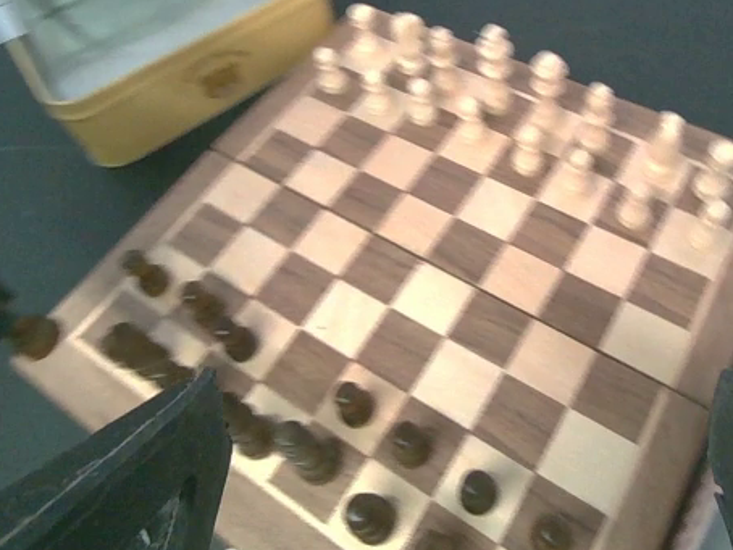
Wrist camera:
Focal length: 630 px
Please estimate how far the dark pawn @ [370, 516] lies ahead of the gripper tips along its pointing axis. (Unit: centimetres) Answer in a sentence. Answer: Ignoring sideways offset, the dark pawn @ [370, 516] is ahead of the fingertips along the tool axis by 7.4 centimetres.
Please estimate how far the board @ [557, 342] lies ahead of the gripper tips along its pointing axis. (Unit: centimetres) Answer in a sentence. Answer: Ignoring sideways offset, the board @ [557, 342] is ahead of the fingertips along the tool axis by 15.2 centimetres.
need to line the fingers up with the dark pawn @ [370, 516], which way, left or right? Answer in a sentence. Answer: For alignment with the dark pawn @ [370, 516], the direction of travel is left.
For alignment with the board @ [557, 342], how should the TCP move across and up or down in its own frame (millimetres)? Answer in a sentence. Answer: The in-plane displacement from the gripper axis to the board @ [557, 342] amounts to 43 millimetres to the right and 111 millimetres down.
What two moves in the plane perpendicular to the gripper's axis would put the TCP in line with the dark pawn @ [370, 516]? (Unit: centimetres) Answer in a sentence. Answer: The in-plane displacement from the gripper axis to the dark pawn @ [370, 516] amounts to 3.1 centimetres to the left and 12.4 centimetres down.
